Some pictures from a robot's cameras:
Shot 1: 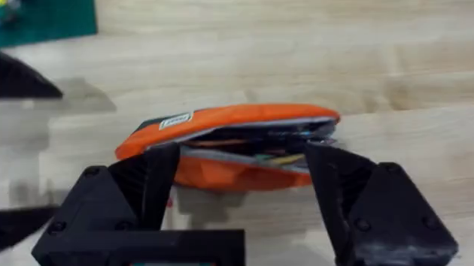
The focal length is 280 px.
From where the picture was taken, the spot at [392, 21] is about 37 cm away.
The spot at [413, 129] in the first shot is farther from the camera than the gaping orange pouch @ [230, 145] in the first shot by 8 cm.
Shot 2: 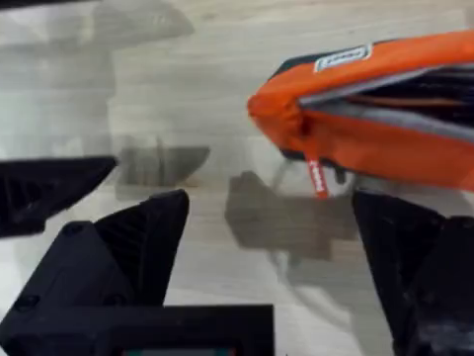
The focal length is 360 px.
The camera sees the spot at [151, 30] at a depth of 33 cm.
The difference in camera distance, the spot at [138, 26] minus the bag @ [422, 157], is 14 cm.
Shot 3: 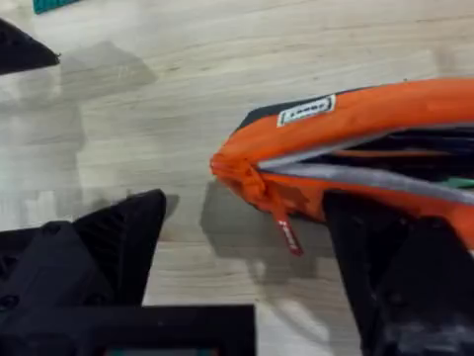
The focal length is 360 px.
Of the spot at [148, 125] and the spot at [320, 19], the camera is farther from the spot at [148, 125].
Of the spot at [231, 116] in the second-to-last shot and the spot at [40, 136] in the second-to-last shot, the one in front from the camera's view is the spot at [231, 116] in the second-to-last shot.
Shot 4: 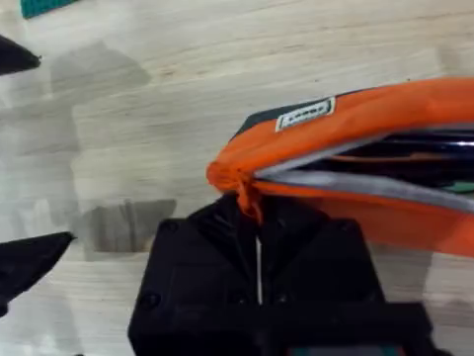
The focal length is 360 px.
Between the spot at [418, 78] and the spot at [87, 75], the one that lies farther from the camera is the spot at [87, 75].
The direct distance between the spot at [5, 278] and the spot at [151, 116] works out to 16 cm.
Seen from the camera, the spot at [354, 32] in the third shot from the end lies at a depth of 27 cm.
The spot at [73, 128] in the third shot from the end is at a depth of 37 cm.
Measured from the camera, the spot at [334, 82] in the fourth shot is 25 cm away.
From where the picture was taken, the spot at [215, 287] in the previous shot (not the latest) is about 30 cm away.
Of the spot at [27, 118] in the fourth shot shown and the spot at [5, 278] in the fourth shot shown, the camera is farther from the spot at [27, 118] in the fourth shot shown.
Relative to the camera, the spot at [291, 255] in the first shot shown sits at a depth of 32 cm.
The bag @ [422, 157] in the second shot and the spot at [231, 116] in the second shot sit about 16 cm from each other.
